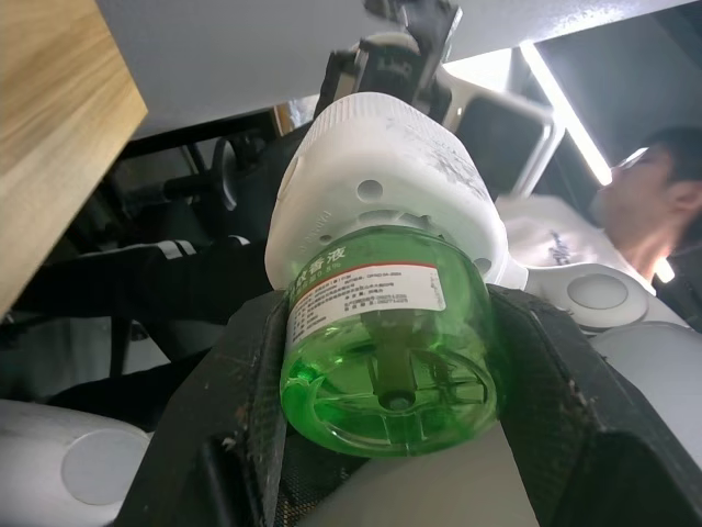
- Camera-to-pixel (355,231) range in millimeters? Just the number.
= 88
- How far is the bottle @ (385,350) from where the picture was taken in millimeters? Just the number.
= 69
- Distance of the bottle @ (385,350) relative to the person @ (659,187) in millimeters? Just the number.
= 1004
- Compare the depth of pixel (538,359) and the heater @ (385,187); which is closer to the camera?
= pixel (538,359)
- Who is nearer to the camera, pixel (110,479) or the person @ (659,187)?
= pixel (110,479)
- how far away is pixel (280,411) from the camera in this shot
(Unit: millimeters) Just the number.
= 75
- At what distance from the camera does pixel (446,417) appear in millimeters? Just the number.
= 79
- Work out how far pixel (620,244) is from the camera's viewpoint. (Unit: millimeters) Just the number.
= 890
